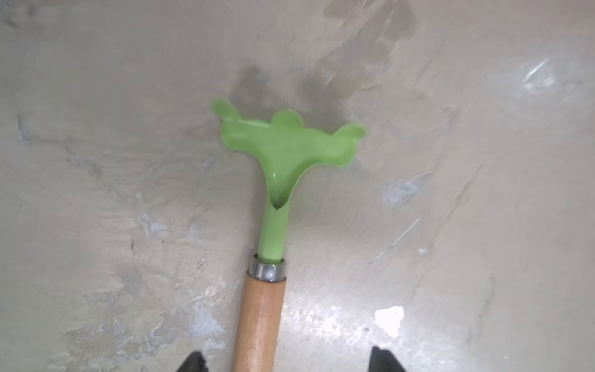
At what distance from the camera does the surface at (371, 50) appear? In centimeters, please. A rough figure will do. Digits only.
16
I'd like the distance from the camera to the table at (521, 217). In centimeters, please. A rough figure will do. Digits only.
16
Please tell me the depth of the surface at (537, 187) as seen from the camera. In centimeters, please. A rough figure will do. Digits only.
16
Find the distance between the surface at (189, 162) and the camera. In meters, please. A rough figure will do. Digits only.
0.16
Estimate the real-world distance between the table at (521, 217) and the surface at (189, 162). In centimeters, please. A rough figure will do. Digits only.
19
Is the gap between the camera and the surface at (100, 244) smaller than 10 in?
Yes.
